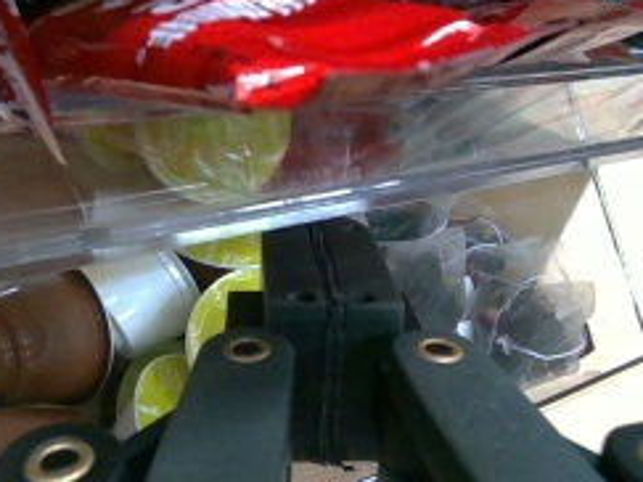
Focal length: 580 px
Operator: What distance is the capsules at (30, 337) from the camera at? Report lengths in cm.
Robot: about 16.1 cm
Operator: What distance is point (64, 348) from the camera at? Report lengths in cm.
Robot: about 16.7 cm
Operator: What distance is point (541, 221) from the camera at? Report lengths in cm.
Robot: about 27.5 cm
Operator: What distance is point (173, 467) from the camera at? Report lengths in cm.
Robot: about 5.4 cm
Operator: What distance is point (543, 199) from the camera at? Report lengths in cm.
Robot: about 27.2 cm
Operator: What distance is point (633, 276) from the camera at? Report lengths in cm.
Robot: about 40.0 cm
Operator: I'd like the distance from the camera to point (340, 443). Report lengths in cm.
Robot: about 8.8 cm
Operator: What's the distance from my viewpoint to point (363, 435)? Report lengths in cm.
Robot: about 8.8 cm
